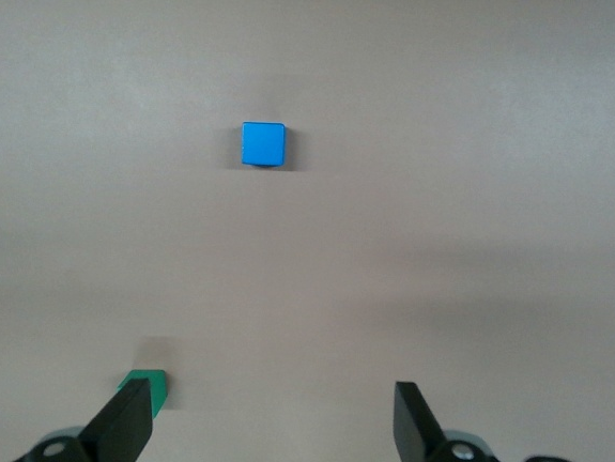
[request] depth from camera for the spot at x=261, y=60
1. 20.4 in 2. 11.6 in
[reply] 1. 20.4 in
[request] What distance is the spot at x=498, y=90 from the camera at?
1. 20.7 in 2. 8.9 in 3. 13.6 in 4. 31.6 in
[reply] 1. 20.7 in
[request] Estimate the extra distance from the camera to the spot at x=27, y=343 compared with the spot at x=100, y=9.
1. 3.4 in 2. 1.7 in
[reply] 1. 3.4 in
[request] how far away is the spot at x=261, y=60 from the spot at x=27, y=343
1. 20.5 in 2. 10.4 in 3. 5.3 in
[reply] 1. 20.5 in
